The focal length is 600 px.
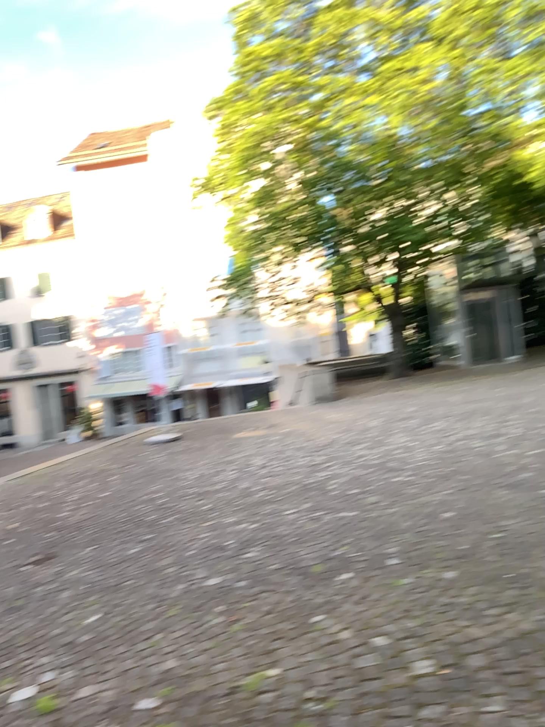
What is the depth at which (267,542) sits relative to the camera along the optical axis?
4.53 m

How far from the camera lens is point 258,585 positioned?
368 cm

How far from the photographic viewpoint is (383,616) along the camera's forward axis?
2.99 m

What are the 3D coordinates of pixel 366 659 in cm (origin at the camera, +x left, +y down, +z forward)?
(-41, 131, 260)

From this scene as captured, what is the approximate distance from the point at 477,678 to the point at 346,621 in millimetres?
790

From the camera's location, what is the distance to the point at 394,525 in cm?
433

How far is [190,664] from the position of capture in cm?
281

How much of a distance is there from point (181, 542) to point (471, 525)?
2247 millimetres

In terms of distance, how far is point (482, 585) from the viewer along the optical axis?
317cm

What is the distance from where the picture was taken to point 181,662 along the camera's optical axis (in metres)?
2.85

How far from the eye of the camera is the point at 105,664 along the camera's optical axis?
2.95m

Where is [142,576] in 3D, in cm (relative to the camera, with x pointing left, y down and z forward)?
(91, 155, 424)

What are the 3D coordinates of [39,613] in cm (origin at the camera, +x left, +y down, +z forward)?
(147, 163, 382)

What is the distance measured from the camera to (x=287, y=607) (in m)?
3.28
